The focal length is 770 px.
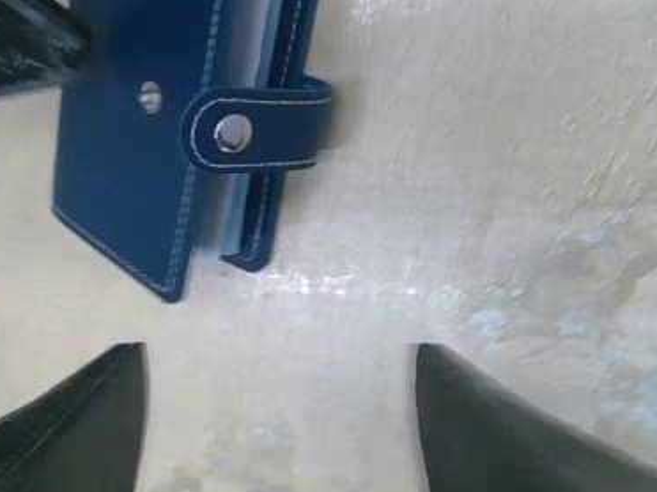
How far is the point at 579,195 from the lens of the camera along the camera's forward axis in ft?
0.63

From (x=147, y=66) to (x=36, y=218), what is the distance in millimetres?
104

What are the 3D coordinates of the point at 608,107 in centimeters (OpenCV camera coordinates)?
(6.5, -3.3, 18.4)

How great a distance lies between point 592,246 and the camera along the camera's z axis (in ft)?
0.64

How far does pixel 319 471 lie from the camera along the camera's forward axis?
25.0 cm

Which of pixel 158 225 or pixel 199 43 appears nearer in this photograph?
pixel 199 43

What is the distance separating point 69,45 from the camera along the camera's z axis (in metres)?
0.20

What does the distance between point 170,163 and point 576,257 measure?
0.346ft

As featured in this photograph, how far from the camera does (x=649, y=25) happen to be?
0.575 feet

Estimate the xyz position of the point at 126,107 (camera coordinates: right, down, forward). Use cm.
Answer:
(-5.5, -3.8, 20.5)

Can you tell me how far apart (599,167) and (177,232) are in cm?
10.6

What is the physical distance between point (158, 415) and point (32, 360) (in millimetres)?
61

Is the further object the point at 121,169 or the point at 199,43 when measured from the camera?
the point at 121,169

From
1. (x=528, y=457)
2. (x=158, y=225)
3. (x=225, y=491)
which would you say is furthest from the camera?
(x=225, y=491)

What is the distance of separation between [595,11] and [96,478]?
147mm

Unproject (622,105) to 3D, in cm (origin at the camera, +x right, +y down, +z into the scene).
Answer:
(6.8, -3.3, 18.2)

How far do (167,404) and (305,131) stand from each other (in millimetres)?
123

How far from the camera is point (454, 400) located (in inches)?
4.55

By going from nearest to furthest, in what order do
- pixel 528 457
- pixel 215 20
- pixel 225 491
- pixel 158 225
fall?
1. pixel 528 457
2. pixel 215 20
3. pixel 158 225
4. pixel 225 491

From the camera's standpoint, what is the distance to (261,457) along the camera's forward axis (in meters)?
0.26

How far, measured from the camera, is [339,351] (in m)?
0.23

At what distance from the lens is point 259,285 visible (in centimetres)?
24.0

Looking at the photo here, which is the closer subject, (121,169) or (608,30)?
(608,30)
